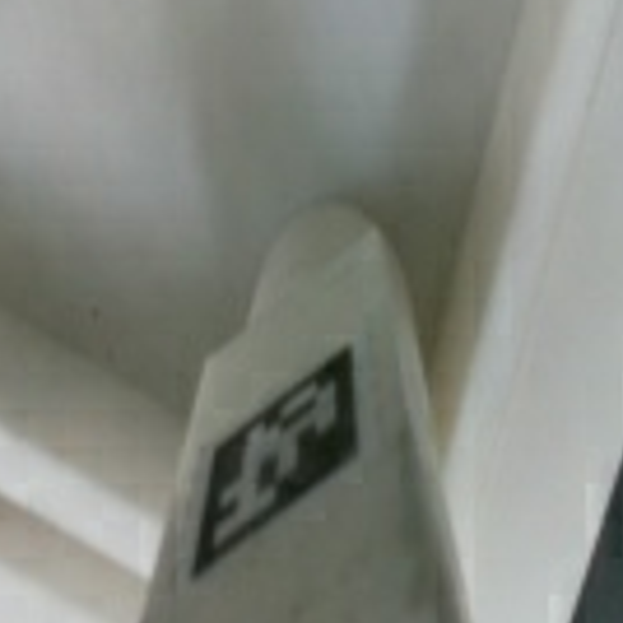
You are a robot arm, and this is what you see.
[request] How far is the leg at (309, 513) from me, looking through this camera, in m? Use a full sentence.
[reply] In camera coordinates, the leg at (309, 513) has a depth of 0.072 m.
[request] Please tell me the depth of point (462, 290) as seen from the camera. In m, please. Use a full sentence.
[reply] In camera coordinates, point (462, 290) has a depth of 0.130 m.
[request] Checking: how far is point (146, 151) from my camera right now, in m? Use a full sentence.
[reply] From where the picture was taken, point (146, 151) is about 0.138 m away.
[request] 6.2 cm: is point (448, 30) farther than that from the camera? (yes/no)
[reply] yes
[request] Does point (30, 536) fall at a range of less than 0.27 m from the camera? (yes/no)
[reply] yes
